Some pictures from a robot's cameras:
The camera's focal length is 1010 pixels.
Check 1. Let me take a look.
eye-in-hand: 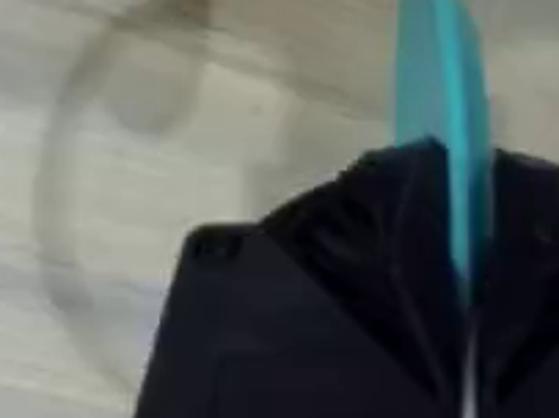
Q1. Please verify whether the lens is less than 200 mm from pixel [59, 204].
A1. nope

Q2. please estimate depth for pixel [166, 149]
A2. 417 mm

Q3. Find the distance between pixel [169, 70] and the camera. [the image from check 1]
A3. 411 mm

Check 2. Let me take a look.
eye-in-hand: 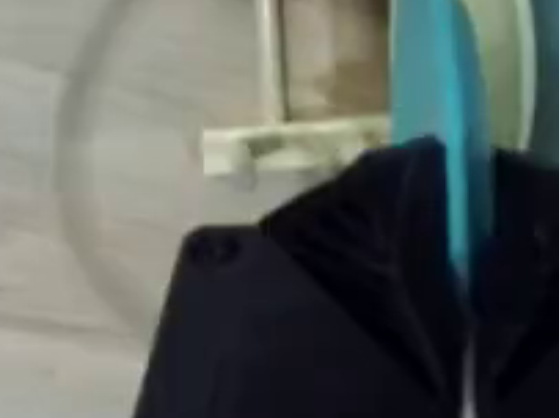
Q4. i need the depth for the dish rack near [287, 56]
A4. 357 mm

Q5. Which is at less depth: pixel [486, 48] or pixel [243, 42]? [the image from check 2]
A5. pixel [486, 48]

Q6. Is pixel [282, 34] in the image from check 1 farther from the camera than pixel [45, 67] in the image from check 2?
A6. yep

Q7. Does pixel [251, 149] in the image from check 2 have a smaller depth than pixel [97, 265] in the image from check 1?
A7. yep

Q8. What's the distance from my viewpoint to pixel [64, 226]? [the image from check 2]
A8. 368 mm

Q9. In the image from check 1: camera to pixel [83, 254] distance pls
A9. 421 mm

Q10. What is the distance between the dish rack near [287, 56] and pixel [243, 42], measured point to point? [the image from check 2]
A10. 16 mm

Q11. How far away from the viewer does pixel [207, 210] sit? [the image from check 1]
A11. 423 mm

